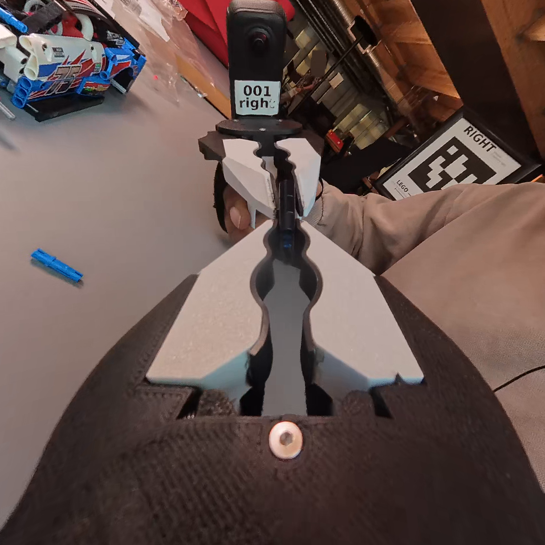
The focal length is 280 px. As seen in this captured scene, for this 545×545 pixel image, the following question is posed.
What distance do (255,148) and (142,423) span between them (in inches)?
6.94

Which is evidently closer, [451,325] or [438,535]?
[438,535]

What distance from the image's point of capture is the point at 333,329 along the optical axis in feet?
0.253

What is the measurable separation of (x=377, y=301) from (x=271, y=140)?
18.1 centimetres

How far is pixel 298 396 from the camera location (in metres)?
0.234

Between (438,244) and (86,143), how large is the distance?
37.7 centimetres

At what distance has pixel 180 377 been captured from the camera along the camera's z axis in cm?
6.8

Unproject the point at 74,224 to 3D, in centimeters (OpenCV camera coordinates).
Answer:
(-12.2, -3.2, 18.1)

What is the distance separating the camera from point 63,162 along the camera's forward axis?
0.202 metres

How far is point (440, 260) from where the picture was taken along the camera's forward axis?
0.316m

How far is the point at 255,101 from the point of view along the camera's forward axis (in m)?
0.238

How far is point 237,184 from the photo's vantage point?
16.5 centimetres

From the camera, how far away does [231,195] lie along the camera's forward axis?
0.679ft

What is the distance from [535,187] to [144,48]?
55.2cm

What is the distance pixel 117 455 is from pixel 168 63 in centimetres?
54.3

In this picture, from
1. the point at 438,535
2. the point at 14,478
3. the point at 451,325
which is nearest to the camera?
the point at 438,535

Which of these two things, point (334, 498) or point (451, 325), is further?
point (451, 325)

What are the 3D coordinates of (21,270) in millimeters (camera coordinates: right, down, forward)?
(-122, -3, 145)

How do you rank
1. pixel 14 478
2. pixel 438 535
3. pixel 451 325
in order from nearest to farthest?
pixel 438 535 → pixel 14 478 → pixel 451 325

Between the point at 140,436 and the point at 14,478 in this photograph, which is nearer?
the point at 140,436

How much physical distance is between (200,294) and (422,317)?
66mm

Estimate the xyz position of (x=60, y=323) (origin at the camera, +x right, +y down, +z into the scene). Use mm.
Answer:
(-101, 23, 144)

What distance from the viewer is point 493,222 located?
306 millimetres
